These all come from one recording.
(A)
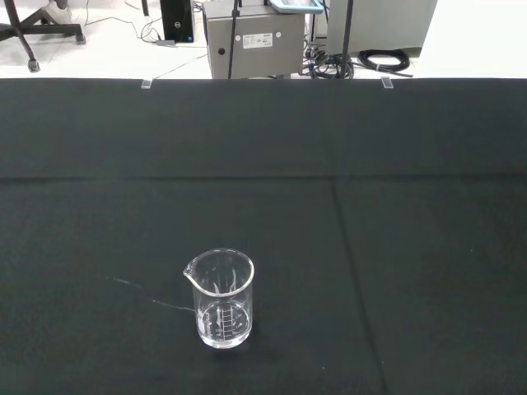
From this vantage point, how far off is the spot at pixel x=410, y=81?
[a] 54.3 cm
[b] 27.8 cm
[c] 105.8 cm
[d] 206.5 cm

[c] 105.8 cm

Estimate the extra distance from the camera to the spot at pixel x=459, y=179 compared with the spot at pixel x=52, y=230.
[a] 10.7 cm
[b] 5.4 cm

[a] 10.7 cm

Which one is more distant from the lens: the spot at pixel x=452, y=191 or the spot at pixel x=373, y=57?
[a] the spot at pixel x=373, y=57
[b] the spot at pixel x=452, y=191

[a] the spot at pixel x=373, y=57

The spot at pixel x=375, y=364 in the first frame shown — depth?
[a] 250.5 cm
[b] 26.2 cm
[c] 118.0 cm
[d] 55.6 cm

[d] 55.6 cm

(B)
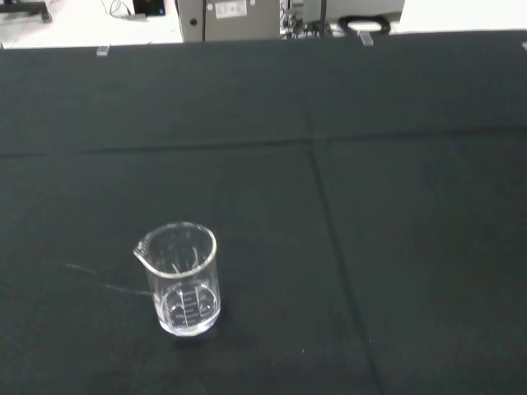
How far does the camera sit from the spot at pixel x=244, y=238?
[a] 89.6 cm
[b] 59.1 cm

[b] 59.1 cm

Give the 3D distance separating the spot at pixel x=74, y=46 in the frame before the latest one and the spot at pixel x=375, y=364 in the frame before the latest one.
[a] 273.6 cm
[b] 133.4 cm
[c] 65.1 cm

[a] 273.6 cm

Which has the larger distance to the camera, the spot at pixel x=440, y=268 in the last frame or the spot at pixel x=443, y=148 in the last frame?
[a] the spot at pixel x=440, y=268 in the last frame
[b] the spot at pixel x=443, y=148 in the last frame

[b] the spot at pixel x=443, y=148 in the last frame

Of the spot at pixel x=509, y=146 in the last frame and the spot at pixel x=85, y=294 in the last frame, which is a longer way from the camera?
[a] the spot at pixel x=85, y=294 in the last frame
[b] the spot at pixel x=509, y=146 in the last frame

[b] the spot at pixel x=509, y=146 in the last frame

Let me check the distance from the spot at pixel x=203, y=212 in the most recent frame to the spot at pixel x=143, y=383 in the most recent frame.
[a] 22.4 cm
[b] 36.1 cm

[a] 22.4 cm

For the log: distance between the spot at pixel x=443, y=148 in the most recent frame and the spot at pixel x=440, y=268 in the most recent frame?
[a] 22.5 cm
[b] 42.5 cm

[a] 22.5 cm

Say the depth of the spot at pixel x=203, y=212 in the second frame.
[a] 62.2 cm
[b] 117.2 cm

[a] 62.2 cm

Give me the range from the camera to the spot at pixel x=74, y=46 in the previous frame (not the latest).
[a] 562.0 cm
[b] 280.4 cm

[b] 280.4 cm

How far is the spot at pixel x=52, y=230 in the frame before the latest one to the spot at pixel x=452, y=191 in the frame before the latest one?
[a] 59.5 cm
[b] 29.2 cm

[a] 59.5 cm

